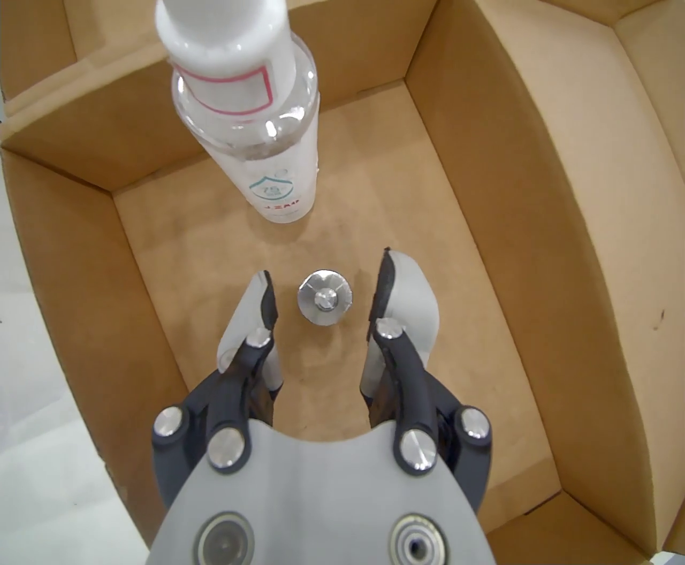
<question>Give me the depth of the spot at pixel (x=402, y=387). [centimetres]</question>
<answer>The depth is 7.1 centimetres.</answer>
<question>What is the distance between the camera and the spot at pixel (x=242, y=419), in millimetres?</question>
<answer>62 millimetres, roughly.</answer>
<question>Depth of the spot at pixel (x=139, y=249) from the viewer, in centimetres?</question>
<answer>Depth: 15.3 centimetres.</answer>
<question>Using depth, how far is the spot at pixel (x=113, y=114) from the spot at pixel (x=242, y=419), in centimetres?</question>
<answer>Roughly 13.7 centimetres in a straight line.</answer>
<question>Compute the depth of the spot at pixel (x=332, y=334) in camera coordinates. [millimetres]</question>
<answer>Its depth is about 158 millimetres.</answer>
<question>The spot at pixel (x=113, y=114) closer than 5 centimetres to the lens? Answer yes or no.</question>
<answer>No</answer>
